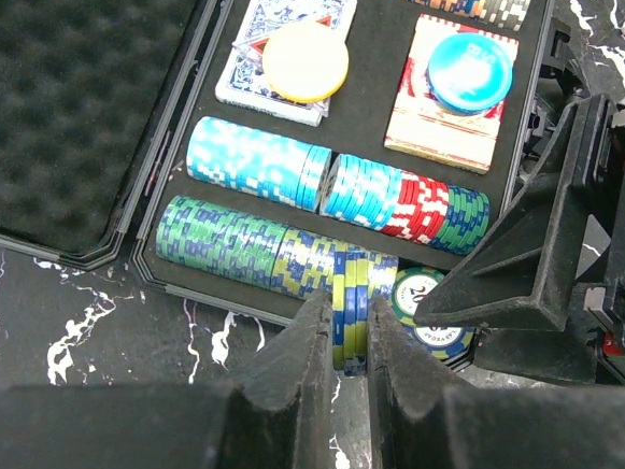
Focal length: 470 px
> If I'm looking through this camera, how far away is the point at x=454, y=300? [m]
It's roughly 0.204 meters from the lens.
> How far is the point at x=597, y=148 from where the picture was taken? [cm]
Roughly 17.3 centimeters from the viewpoint.
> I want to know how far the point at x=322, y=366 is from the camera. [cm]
It's about 9.6 centimeters away.
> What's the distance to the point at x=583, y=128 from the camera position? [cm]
About 17.9 centimeters.
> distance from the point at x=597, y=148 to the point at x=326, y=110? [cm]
About 15.6 centimeters apart.
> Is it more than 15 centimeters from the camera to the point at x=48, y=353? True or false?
true
